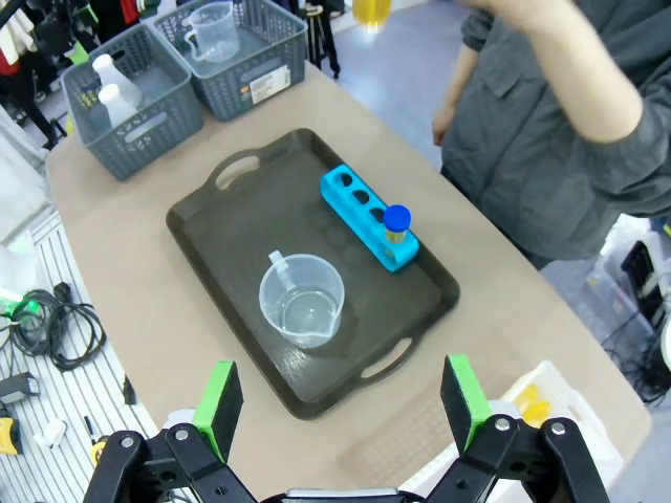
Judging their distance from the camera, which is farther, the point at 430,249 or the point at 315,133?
the point at 315,133

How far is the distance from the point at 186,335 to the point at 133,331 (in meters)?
0.092

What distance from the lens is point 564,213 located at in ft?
1.720

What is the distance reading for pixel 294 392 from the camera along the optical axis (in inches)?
19.10

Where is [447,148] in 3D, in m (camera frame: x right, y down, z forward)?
(0.218, -0.217, 0.707)

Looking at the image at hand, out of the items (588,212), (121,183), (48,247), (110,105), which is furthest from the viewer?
(48,247)

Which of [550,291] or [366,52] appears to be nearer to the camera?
[550,291]

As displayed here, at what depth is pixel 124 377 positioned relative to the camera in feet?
2.030

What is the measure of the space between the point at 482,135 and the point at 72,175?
79.0 centimetres

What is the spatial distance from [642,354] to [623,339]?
142mm

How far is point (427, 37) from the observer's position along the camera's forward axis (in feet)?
7.009

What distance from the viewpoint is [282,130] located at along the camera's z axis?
662 mm

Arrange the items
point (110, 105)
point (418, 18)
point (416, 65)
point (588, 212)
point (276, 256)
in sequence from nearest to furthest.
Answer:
point (276, 256)
point (588, 212)
point (110, 105)
point (416, 65)
point (418, 18)

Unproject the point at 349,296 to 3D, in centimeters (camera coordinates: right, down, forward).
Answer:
(1.9, 5.2, 53.7)

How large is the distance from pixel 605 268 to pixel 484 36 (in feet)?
4.144

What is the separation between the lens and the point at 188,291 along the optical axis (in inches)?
21.54

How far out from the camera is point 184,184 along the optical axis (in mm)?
621

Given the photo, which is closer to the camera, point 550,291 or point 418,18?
point 550,291

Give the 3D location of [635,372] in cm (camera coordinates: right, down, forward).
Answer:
(133.3, 50.6, 126.6)

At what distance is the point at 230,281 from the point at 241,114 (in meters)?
0.338

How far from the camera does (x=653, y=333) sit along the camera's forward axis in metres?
1.240

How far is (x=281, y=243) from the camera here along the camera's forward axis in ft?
1.867

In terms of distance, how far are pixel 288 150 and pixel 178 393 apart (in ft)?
1.411
